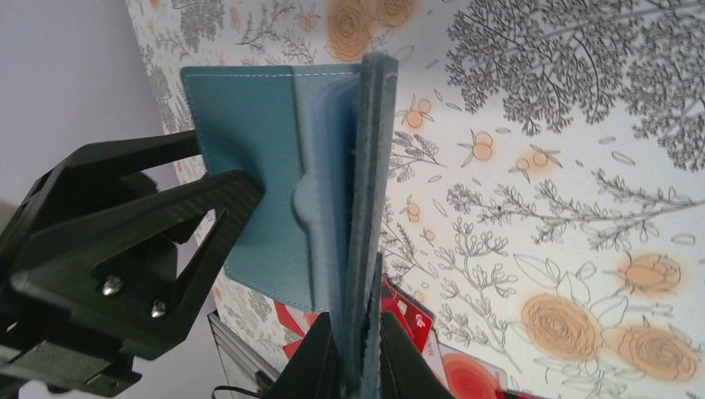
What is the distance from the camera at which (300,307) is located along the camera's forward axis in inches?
6.51

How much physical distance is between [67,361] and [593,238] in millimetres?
222

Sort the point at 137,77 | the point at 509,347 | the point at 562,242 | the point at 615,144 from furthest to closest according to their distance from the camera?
1. the point at 137,77
2. the point at 509,347
3. the point at 562,242
4. the point at 615,144

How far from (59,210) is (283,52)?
204mm

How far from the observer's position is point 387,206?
0.853 ft

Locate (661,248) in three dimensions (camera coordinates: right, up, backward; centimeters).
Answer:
(12.8, -1.9, -14.8)

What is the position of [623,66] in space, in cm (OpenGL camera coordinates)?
(10.6, 5.3, -13.8)

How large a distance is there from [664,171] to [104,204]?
244 millimetres

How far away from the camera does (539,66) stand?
0.159 metres

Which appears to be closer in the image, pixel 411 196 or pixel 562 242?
pixel 562 242

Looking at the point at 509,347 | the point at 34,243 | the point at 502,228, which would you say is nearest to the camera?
the point at 34,243

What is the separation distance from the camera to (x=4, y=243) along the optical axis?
131mm

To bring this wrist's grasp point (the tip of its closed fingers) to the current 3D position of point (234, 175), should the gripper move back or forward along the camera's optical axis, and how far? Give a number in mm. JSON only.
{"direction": "forward", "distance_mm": 42}

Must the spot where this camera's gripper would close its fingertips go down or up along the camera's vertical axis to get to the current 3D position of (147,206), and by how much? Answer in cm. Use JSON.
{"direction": "up", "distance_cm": 3.3}

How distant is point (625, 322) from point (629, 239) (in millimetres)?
43

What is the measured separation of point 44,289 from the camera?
0.374 feet

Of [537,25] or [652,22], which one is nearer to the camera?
[652,22]

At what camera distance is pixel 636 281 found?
0.158 metres

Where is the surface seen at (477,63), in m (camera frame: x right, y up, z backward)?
(0.062, 0.070, -0.179)

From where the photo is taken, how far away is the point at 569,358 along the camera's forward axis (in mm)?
193

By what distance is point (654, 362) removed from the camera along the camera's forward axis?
6.42 inches

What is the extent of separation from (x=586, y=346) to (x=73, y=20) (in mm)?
729

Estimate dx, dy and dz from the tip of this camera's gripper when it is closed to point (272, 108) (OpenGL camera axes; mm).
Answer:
(-31, 67, -30)

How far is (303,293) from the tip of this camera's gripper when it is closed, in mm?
69

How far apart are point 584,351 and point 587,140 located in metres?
0.111

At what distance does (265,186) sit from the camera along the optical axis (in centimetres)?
14.4

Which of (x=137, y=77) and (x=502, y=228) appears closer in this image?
(x=502, y=228)
